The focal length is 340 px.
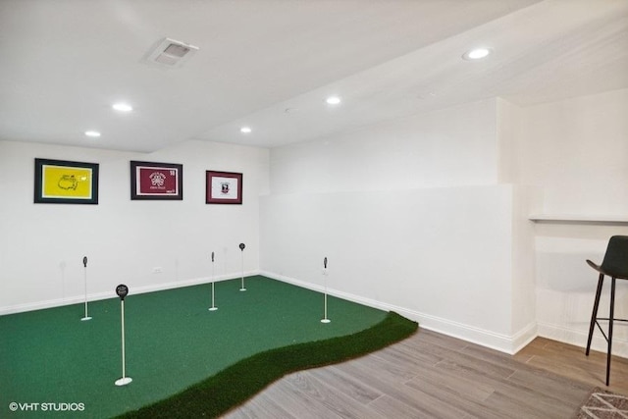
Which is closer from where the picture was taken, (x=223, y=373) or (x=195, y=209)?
(x=223, y=373)

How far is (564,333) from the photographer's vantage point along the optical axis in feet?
11.7

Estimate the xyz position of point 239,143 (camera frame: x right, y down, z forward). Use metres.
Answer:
(-1.36, -1.21, 6.23)

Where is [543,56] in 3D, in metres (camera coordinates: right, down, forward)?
(1.69, -1.13, 2.51)

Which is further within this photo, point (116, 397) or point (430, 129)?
point (430, 129)

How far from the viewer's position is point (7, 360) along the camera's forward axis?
3.06 meters

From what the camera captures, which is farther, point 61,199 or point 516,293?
point 61,199

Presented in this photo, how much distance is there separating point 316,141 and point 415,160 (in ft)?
6.37

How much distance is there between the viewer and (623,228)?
3.19 meters

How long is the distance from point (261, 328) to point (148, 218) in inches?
112

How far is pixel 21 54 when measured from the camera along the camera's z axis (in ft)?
6.23

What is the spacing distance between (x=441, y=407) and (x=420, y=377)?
16.7 inches

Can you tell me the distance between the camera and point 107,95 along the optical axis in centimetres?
264

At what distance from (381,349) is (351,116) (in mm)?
2708

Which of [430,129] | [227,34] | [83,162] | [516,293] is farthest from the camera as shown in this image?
[83,162]

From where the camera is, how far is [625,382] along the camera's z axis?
2.79 m

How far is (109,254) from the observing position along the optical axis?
5.04m

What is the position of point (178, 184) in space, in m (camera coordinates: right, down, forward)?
(-2.27, -0.41, 5.66)

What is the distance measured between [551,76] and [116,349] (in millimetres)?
4670

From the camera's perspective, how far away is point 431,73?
2.84 meters

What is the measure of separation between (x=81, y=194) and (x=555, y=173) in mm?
6010

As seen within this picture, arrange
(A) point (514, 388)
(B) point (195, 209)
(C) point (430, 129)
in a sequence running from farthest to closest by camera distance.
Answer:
(B) point (195, 209), (C) point (430, 129), (A) point (514, 388)

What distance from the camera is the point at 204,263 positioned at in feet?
19.6
